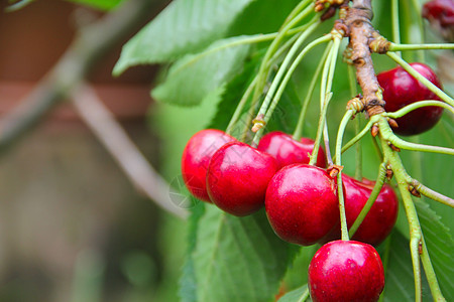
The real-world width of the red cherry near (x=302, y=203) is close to 2.1 cm.
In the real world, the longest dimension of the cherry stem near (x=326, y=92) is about 3.7 cm.
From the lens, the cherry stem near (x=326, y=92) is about 22.7 cm away.
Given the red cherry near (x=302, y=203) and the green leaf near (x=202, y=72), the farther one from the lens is the green leaf.
